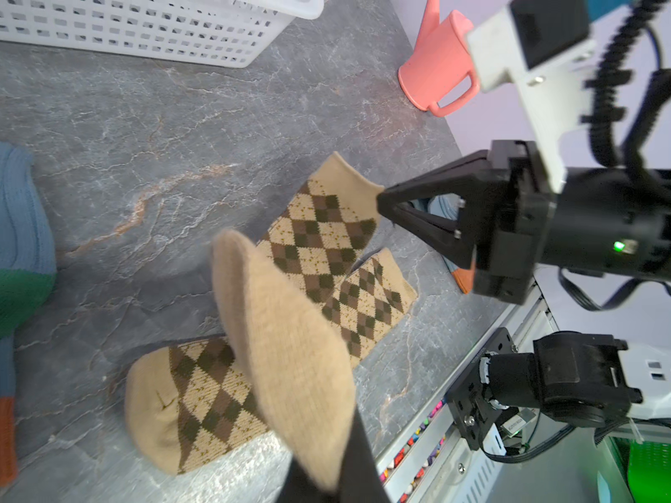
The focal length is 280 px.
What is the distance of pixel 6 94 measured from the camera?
0.607ft

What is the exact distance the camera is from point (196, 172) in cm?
25.0

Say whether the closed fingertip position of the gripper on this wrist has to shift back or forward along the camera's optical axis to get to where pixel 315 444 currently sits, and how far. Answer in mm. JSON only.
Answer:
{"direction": "back", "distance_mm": 26}

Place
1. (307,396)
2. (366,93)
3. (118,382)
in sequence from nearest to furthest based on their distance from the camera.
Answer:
(307,396) < (118,382) < (366,93)

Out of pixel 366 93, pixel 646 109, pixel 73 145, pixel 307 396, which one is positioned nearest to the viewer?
pixel 307 396

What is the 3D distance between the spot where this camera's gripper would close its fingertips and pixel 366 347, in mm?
212

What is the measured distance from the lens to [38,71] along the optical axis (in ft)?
0.66

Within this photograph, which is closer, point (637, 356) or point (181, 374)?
point (181, 374)

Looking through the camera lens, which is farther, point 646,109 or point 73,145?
point 73,145

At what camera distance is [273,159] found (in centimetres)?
30.5

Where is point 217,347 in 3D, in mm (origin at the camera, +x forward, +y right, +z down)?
(215, -91, 69)

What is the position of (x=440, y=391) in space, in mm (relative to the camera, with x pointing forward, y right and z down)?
(355, 127, 160)

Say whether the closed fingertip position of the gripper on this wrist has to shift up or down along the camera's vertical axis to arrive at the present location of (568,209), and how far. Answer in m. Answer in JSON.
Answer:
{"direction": "up", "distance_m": 0.071}

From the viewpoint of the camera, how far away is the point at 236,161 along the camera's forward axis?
27.8 centimetres

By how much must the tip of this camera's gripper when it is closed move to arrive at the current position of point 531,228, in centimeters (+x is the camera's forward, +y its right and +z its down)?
(5.9, 10.8, -6.1)

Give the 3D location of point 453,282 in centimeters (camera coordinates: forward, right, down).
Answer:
(44.1, 17.9, 4.4)

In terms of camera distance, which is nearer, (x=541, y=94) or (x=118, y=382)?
(x=541, y=94)

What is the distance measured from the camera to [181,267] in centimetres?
22.0

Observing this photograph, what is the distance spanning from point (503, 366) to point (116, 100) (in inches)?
19.33

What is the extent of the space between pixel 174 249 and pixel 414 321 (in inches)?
11.02

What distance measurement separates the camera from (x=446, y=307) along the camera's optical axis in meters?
0.41

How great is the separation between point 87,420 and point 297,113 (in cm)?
33.1

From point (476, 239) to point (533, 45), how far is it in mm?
97

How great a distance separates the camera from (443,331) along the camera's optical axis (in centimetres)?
38.9

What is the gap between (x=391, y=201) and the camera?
21.3 centimetres

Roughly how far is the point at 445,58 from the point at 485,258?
43.5 cm

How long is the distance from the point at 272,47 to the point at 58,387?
0.39 metres
